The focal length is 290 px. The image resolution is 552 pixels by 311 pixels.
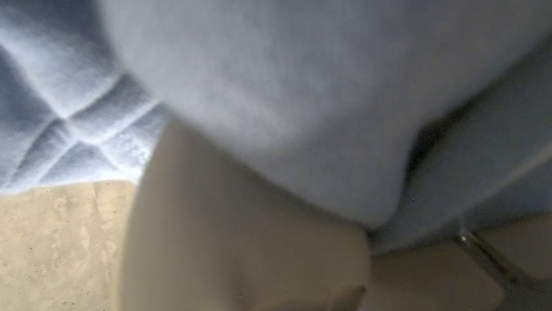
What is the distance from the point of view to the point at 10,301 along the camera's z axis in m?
0.849

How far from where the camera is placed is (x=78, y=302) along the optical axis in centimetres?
100.9

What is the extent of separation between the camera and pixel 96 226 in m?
1.002

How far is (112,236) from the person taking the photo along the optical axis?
1.057m

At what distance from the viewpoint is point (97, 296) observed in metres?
1.063

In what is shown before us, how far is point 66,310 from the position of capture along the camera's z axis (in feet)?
3.216

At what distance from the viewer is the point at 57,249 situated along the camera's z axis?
3.017 feet

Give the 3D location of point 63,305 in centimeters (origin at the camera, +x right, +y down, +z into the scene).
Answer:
(-68.1, 44.8, 97.0)

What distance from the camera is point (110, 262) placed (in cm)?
107.1

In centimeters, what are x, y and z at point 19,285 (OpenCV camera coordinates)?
(-71.7, 34.0, 85.9)

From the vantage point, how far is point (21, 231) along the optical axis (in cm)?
83.4
